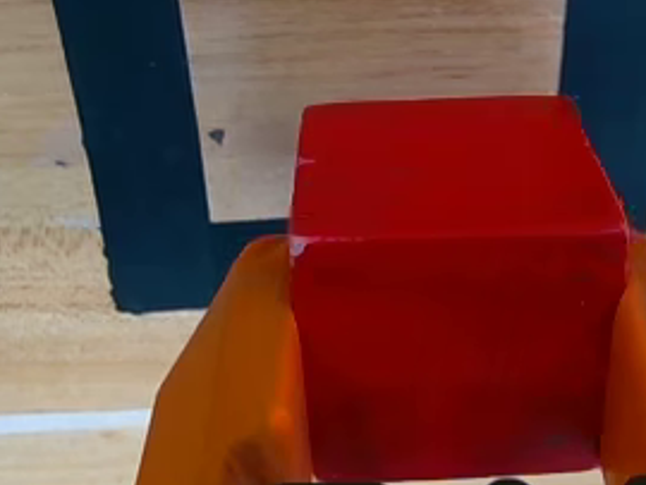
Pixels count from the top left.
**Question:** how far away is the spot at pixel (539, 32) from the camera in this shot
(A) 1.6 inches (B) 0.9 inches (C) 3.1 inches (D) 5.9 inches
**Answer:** (D)

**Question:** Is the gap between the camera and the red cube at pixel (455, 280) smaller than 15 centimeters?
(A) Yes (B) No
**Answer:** (A)

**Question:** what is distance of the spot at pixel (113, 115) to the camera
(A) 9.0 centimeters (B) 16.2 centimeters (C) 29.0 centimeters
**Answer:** (B)

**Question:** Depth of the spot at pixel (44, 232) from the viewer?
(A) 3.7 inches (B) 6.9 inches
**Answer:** (B)

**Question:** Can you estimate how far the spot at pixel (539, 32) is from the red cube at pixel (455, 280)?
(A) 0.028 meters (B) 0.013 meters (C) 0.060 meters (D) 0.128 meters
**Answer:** (C)

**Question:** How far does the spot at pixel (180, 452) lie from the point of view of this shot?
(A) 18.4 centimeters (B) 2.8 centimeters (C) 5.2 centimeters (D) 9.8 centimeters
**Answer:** (D)

